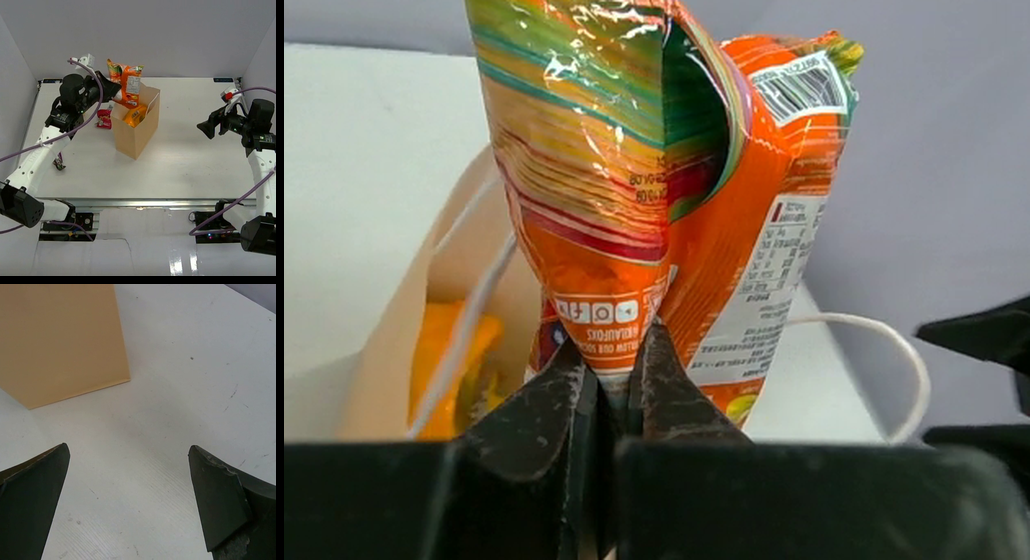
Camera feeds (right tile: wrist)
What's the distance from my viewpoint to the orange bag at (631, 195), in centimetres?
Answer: Approximately 10.8 centimetres
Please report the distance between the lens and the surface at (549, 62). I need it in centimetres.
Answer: Approximately 10.0 centimetres
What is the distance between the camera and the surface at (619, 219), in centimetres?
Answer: Approximately 10.8 centimetres
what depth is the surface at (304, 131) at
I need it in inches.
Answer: Approximately 20.8 inches
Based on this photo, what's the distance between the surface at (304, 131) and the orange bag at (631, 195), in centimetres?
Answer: Approximately 52.2 centimetres
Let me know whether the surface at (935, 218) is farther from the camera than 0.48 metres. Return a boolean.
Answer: True
